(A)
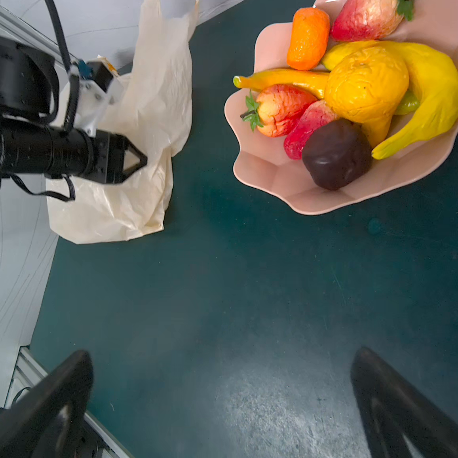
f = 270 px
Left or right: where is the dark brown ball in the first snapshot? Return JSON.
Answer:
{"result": "right"}
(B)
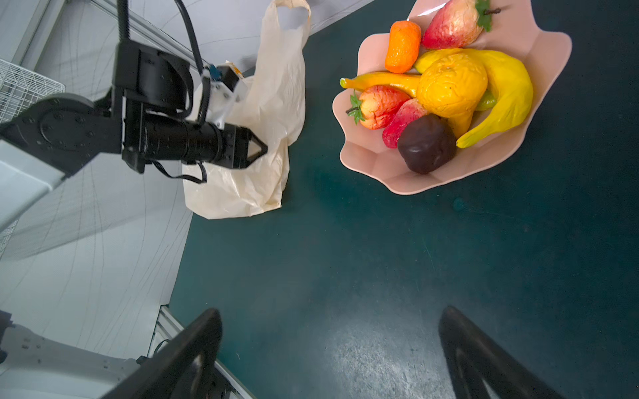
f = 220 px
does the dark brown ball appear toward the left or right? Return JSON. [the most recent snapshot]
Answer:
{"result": "right"}
